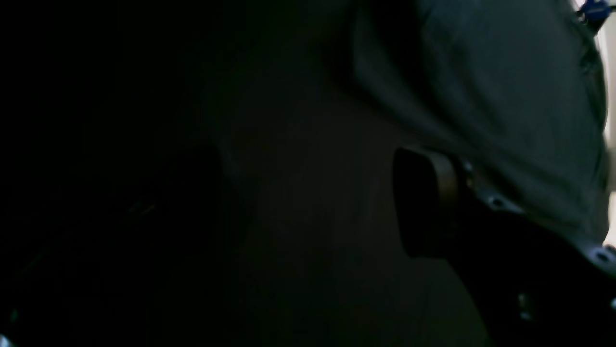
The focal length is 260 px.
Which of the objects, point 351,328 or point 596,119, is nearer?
point 351,328

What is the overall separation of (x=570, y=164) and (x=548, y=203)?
4.93 inches

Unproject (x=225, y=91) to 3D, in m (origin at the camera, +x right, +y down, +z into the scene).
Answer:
(-0.056, -0.054, 0.166)

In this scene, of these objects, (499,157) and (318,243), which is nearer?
(318,243)

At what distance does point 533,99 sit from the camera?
390mm

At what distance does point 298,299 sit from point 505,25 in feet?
1.396

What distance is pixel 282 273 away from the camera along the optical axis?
0.598ft

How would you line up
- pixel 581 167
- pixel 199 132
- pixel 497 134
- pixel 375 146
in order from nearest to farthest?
pixel 199 132 < pixel 375 146 < pixel 497 134 < pixel 581 167

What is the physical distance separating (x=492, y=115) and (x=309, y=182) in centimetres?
27.2

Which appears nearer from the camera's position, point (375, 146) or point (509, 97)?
point (375, 146)

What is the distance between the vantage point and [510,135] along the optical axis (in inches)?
13.68

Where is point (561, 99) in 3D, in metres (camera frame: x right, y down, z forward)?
(0.433, -0.134, 0.448)

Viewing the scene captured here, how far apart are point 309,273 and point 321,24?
190 millimetres

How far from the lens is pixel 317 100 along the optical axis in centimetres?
19.9

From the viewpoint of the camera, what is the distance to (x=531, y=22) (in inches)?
15.13

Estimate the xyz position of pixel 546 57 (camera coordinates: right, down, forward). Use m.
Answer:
(0.376, -0.192, 0.414)

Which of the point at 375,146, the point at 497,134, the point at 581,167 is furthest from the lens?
the point at 581,167

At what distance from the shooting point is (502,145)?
0.335m

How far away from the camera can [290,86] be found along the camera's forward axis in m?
0.189

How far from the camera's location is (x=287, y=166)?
0.608ft

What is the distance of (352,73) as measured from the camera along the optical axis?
0.216 meters

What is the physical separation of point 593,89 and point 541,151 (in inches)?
11.57

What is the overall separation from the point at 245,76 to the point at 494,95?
1.036 feet
